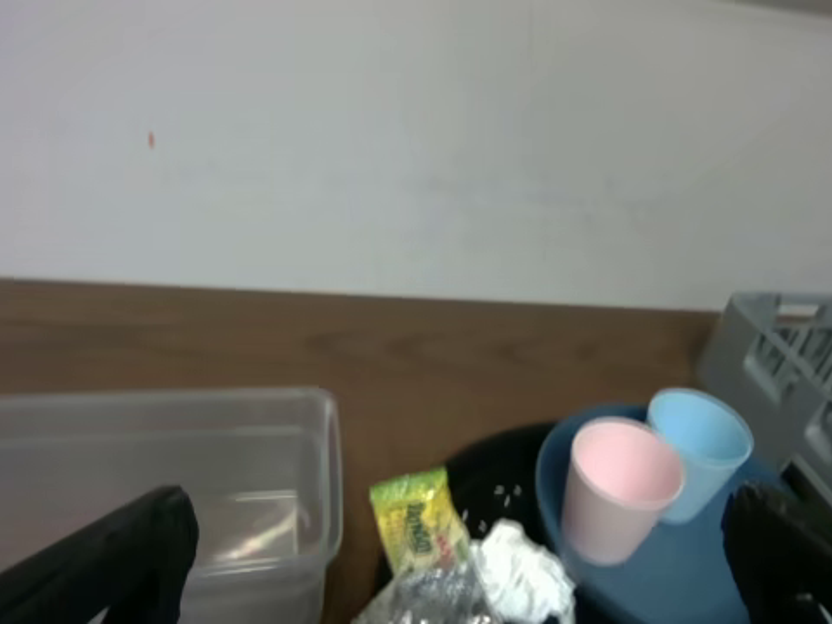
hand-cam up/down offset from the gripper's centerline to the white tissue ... Down: 0.249 m
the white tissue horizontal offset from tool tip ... Right: 0.045 m
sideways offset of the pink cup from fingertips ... Right: 0.117 m
